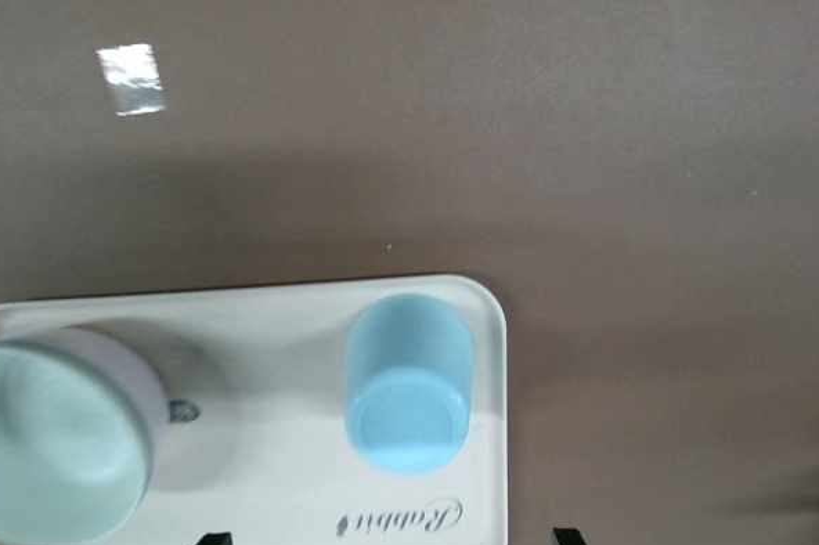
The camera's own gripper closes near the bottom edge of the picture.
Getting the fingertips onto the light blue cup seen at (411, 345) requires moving 0 cm right, 5 cm up and 8 cm forward.
